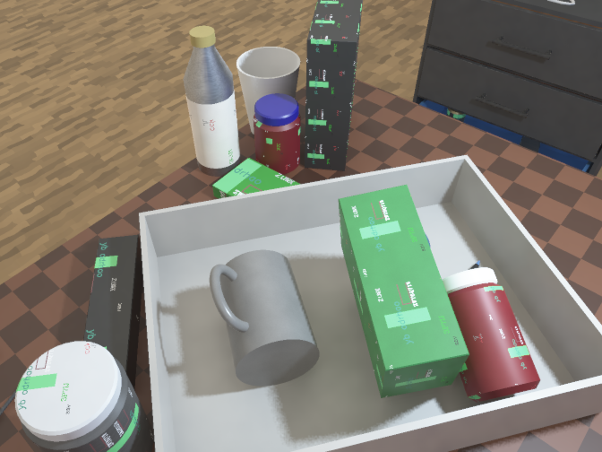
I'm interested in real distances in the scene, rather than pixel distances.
measured distance the point at (187, 382) to the point at (279, 273):
14.3 centimeters
measured distance the jar at (489, 337) to the bottle at (211, 106):
41.5 centimeters
measured distance the point at (262, 350) to the box at (331, 82):
34.8 centimeters
measured distance the point at (443, 344) to the point at (301, 99):
55.5 centimeters
measured distance the point at (343, 332) to the point at (365, 283):
12.3 centimeters
far object the jar at (489, 337) vs the bottle at (211, 106):
the bottle
more distant of the box at (331, 82) / the point at (279, 273):
the box at (331, 82)
viewer distance to the point at (443, 344):
41.4 centimeters
